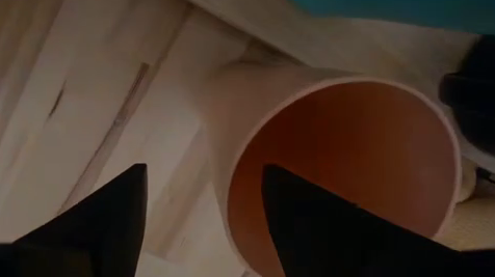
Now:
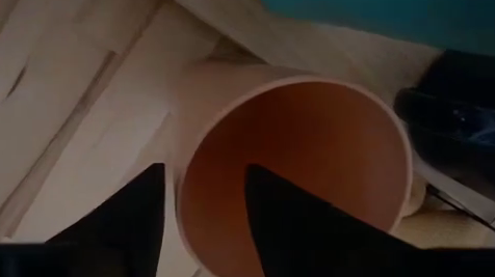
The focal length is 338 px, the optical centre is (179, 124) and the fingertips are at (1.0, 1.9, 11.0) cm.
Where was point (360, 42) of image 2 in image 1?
[397, 33]
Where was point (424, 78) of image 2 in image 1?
[465, 63]
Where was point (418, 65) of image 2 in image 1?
[460, 51]
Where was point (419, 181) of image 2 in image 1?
[469, 166]
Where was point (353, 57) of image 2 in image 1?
[391, 49]
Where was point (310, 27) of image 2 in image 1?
[344, 22]
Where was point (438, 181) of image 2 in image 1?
[489, 164]
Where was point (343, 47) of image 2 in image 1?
[380, 39]
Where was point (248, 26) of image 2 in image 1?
[279, 26]
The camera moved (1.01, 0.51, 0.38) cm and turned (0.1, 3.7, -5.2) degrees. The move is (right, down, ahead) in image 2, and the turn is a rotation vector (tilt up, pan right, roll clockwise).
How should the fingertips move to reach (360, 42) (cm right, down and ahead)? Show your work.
Match in image 1: (397, 33)
Lens distortion: small, but there's too little parallax to triangulate reliably
Depth ~ 18.7 cm
Right of the camera = (x - centre x) * depth / focal length = (360 - 179) * 18.7 / 338 = 10.0 cm
Down from the camera = (y - centre y) * depth / focal length = (42 - 124) * 18.7 / 338 = -4.5 cm
Offset = (right, down, depth) - fingertips = (10.0, -4.5, 18.7) - (1.0, 1.9, 11.0) = (9.0, -6.4, 7.7) cm
Between the fingers? no
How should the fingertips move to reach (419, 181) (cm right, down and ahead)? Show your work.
Match in image 1: (469, 166)
Lens distortion: small
With the camera's turn undone = (469, 166) rotated by (-0.1, -3.7, 5.2) degrees = (428, 188)
Parallax in x = 428 - 419 = 9 px, too small to triangulate
Depth ~ 22.8 cm
Right of the camera ~ 16.4 cm
Down from the camera ~ 3.9 cm
Offset = (right, down, depth) - fingertips = (16.4, 3.9, 22.8) - (1.0, 1.9, 11.0) = (15.4, 2.0, 11.8) cm
Between the fingers? no
